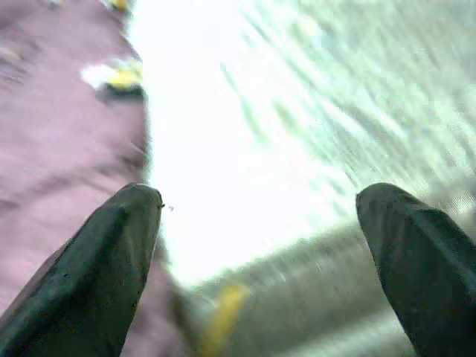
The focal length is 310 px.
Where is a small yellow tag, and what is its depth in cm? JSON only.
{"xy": [223, 313], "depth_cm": 16.3}
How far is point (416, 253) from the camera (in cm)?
7.0
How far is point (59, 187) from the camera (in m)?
0.21
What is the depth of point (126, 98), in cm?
32.7
